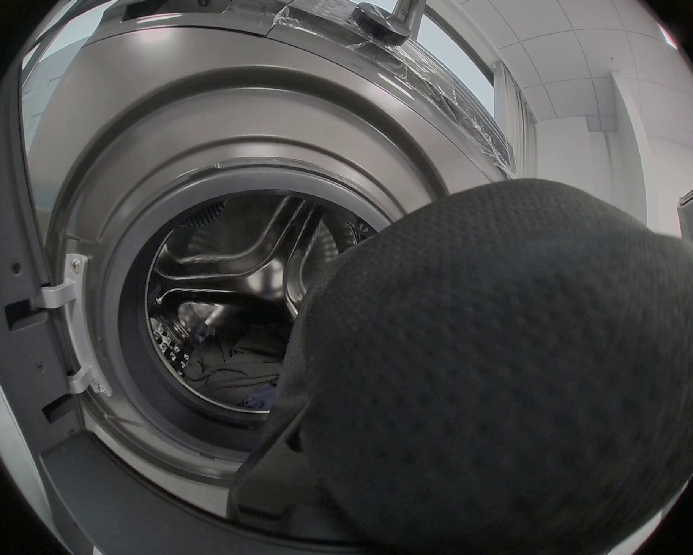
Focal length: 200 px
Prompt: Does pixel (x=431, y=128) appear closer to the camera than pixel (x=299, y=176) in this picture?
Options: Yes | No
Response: No

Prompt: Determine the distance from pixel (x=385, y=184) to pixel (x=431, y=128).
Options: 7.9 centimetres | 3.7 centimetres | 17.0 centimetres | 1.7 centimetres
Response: 7.9 centimetres

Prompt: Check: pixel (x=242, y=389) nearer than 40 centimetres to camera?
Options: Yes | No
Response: Yes

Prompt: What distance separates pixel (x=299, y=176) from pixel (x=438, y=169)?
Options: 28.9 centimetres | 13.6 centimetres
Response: 13.6 centimetres

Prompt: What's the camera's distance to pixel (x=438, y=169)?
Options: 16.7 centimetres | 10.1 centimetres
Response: 16.7 centimetres

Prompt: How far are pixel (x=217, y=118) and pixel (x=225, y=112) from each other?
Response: 0.7 centimetres

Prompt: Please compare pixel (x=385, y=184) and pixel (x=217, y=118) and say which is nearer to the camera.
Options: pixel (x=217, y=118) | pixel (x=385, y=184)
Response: pixel (x=217, y=118)

